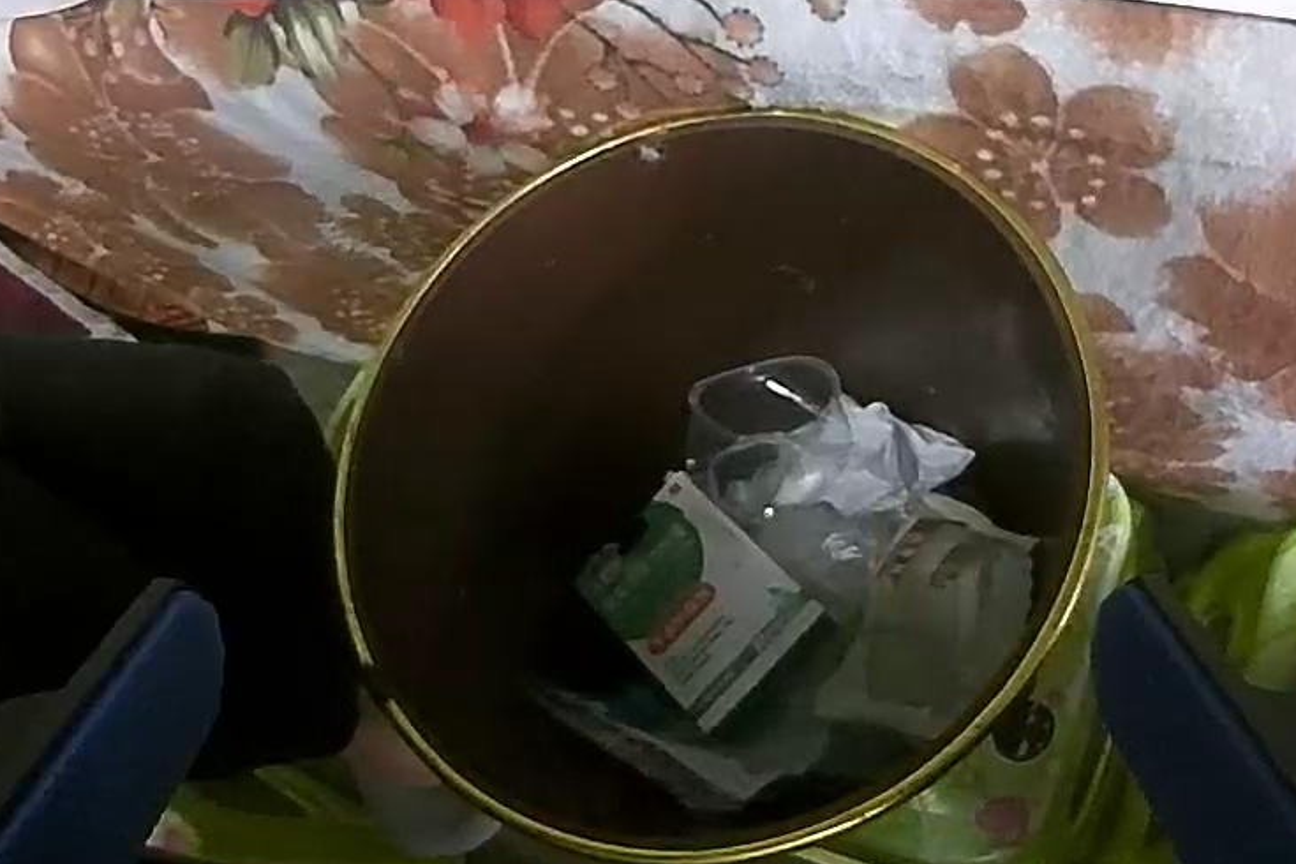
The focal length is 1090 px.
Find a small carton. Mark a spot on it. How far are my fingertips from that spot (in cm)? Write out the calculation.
Where the fingertips would meet: pixel (662, 589), depth ≈ 12.9 cm
Small carton: pixel (688, 595), depth ≈ 44.2 cm
Forward = object depth − fingertip depth = 44.2 − 12.9 = 31.3 cm
Right of the fingertips ≈ 1.3 cm
Down from the fingertips ≈ 9.1 cm
Straight-line distance = √(forward² + right² + down²) = √(31.3² + 1.3² + 9.1²) = 32.6 cm
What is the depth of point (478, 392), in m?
0.41
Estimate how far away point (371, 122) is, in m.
0.45
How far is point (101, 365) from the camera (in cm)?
38.3
